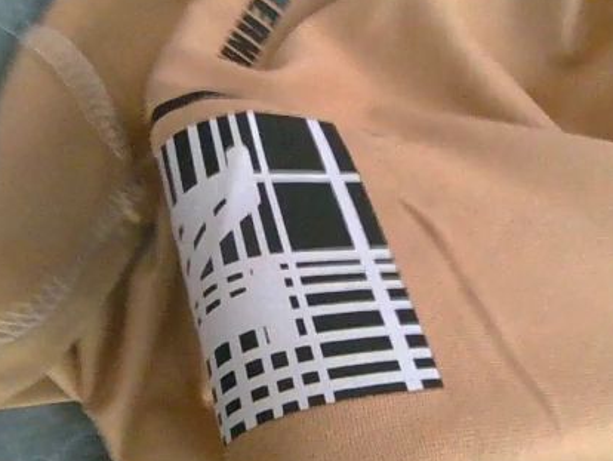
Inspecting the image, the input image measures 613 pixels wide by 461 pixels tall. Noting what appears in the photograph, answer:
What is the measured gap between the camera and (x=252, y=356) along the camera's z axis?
7.5cm

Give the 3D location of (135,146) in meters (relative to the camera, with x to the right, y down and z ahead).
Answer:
(-0.043, -0.021, 0.148)

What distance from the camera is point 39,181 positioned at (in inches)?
5.26

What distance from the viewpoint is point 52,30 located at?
0.454ft

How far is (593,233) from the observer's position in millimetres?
131

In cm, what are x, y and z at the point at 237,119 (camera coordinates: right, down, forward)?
(-1.1, -1.8, 9.7)

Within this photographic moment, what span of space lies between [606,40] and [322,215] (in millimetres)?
143

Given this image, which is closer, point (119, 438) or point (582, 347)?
point (582, 347)

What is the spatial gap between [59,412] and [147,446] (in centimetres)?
2.4

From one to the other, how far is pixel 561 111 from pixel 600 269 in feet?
0.26

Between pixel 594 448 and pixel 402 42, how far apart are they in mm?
116

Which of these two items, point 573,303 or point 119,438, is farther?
point 119,438

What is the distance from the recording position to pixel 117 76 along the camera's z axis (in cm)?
14.9

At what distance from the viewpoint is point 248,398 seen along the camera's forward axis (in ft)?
0.24

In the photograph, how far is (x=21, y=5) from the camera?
0.447 feet

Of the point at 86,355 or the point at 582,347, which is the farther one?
the point at 86,355

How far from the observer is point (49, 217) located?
5.28 inches
